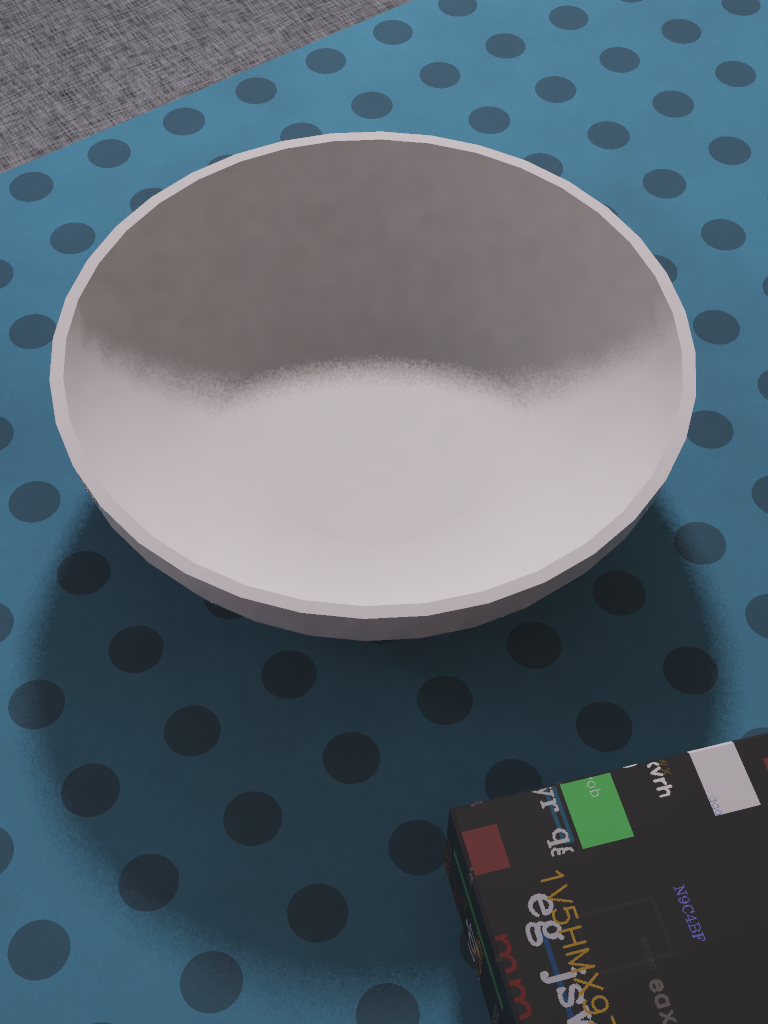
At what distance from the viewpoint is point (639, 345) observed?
365mm

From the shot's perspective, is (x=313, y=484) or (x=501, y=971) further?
(x=313, y=484)

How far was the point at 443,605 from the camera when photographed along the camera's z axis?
304 mm

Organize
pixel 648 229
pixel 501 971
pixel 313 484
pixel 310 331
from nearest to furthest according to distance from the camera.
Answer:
pixel 501 971 → pixel 313 484 → pixel 310 331 → pixel 648 229

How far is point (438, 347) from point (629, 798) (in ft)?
0.469

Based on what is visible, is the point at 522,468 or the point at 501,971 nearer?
the point at 501,971

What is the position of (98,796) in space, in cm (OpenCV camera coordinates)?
(-6.1, 6.0, 32.5)

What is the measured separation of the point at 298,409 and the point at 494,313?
0.186 feet

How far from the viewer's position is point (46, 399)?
15.31 inches

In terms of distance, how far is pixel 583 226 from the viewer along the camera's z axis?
0.376 meters

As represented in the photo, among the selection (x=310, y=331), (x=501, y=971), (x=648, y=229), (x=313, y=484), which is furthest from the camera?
(x=648, y=229)

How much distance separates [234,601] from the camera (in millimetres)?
309

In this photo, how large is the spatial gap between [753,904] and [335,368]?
0.568 ft

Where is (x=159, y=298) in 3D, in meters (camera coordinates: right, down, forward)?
(-0.056, -0.053, 0.379)

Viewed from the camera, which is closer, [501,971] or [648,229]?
[501,971]

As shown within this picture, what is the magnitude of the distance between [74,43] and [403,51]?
1399mm

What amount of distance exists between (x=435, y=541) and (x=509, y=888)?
98 millimetres

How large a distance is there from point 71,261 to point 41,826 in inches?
6.53

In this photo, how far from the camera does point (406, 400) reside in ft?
1.261

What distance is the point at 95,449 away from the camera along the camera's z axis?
34.4 cm

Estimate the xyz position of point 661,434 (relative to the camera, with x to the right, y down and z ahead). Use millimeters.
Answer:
(62, -17, 344)

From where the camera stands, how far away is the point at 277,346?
39.3 cm

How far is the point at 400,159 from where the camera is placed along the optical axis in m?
0.389
